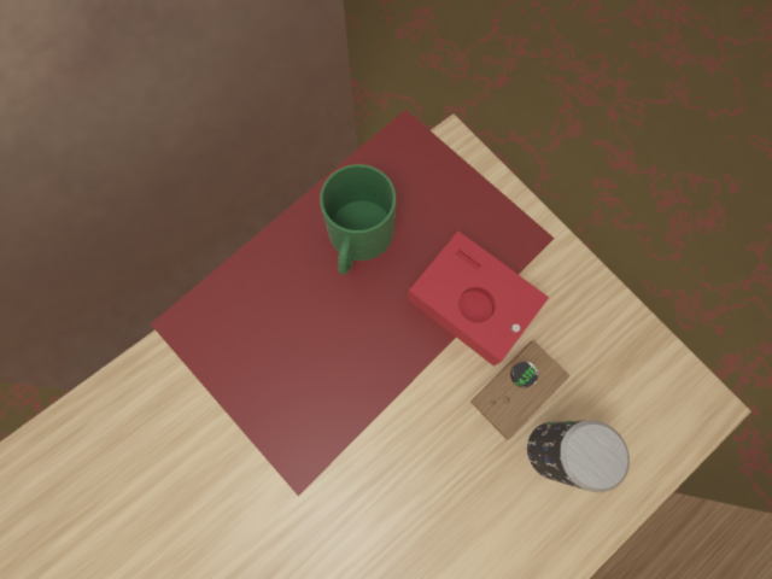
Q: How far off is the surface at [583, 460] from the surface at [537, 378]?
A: ~126mm
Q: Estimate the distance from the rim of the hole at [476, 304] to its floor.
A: ~19mm
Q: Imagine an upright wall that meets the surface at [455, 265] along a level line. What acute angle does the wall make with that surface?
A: ~89 degrees
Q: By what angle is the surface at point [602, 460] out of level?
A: ~0 degrees
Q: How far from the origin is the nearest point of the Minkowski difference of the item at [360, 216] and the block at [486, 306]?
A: ~65mm
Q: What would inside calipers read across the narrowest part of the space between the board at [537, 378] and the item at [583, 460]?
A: ~15mm
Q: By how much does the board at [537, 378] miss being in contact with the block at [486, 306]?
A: ~10mm
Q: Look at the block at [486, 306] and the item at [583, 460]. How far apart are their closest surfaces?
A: ~86mm
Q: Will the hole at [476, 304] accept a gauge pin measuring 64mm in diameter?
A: nope
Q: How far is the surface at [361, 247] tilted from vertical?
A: ~0 degrees
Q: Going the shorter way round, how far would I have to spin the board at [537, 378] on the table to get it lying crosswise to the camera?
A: ~43 degrees
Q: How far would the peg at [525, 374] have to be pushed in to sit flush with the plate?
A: ~13mm
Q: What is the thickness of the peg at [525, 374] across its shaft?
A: ~30mm
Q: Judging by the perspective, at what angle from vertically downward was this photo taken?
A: ~16 degrees
